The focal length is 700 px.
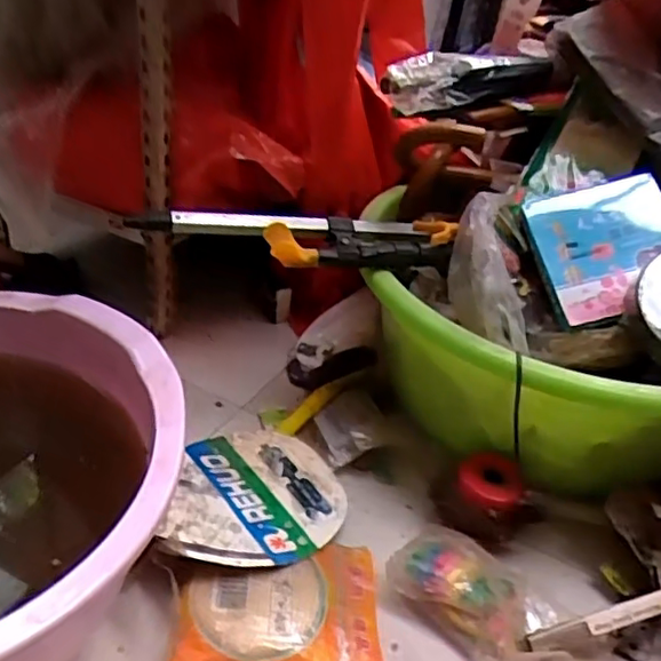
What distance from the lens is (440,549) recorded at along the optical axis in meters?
0.624

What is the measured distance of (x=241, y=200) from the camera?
0.795 metres

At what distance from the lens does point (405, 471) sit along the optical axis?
2.428 ft

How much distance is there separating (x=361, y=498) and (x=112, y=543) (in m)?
0.328

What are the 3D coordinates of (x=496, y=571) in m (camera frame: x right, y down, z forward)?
(0.150, 0.217, 0.630)

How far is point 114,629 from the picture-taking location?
56.3 cm

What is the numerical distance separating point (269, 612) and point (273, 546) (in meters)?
0.059

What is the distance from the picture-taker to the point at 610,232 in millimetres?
676

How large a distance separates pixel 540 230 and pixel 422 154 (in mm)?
142

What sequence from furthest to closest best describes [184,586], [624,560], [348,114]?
[348,114], [624,560], [184,586]

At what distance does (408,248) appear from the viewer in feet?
2.278

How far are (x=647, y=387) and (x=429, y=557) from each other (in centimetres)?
23.7

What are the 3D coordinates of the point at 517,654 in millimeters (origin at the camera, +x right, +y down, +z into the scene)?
(150, 260, 558)

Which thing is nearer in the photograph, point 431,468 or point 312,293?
point 431,468

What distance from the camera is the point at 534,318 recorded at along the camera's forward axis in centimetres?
69.2

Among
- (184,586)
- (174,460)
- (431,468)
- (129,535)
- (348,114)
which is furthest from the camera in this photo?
(348,114)

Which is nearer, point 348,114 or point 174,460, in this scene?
point 174,460

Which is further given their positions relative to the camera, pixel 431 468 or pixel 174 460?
pixel 431 468

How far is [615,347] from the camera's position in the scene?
648 millimetres

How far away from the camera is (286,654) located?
1.817 ft

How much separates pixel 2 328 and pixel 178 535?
0.783ft

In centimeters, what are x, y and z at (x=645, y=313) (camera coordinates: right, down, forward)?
(28.5, -1.5, 63.1)

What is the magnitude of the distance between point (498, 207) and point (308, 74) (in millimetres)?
286
